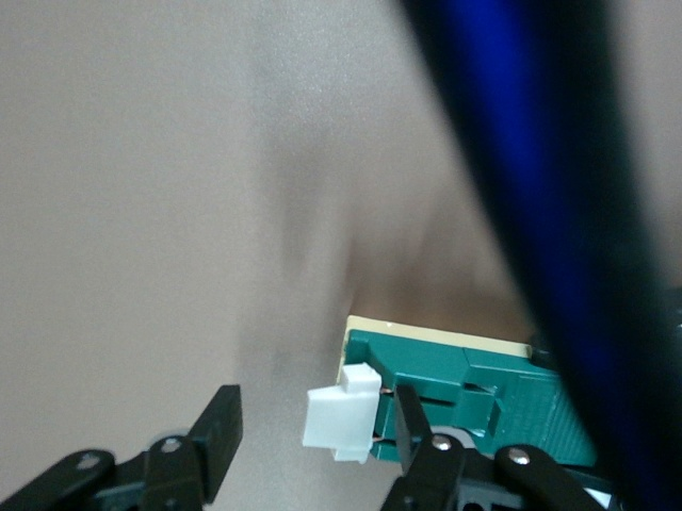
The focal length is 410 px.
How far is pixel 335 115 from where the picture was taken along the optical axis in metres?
0.180

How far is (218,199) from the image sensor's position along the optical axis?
0.629 feet

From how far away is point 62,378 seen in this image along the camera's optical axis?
0.721 feet

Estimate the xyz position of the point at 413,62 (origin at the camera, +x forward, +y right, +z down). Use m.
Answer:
(0.173, 0.030, -0.082)

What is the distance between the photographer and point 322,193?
0.618 ft

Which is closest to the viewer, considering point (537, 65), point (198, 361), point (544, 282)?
point (537, 65)

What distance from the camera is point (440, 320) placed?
7.87 inches

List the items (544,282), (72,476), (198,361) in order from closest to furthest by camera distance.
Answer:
(72,476) → (544,282) → (198,361)

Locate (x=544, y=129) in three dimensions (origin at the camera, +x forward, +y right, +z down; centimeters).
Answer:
(17.6, 8.6, -5.5)

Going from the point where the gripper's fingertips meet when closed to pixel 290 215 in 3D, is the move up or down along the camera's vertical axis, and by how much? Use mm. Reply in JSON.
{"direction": "up", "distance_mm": 79}

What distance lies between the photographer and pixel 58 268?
20.5 centimetres

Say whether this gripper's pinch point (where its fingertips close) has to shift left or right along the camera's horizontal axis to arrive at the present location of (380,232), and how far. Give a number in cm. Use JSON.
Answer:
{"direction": "right", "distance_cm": 2.8}

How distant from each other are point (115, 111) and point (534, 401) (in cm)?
22.3

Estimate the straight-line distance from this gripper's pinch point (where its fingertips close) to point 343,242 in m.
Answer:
0.074

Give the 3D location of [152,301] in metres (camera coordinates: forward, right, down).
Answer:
(0.206, -0.096, 0.022)

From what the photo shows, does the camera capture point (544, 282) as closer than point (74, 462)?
No

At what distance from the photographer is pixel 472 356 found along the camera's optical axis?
17.8 cm

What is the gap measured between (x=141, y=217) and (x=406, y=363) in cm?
14.0

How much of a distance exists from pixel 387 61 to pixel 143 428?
0.736 ft

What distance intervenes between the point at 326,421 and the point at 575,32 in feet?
0.601

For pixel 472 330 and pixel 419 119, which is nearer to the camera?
pixel 419 119

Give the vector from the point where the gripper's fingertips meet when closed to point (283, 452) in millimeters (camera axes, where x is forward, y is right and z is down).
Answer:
(60, -22, 47)

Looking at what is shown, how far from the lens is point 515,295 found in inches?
7.67

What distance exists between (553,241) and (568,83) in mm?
67

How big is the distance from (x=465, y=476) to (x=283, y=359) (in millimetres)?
121

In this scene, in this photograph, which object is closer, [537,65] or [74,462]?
[74,462]

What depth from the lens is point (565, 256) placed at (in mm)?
189
